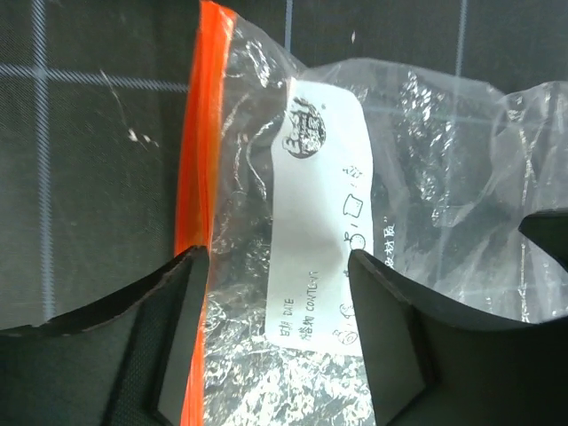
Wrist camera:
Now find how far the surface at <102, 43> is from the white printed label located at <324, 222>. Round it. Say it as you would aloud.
twelve centimetres
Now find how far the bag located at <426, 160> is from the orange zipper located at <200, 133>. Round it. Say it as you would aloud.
thirteen centimetres
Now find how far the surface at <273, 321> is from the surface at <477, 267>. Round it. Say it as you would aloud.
fourteen centimetres
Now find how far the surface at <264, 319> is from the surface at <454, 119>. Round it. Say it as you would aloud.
sixteen centimetres
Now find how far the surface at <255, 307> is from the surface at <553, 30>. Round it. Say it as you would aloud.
twenty-five centimetres
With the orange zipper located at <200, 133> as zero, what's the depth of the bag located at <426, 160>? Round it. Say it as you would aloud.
four centimetres
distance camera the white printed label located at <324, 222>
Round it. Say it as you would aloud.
sixteen centimetres
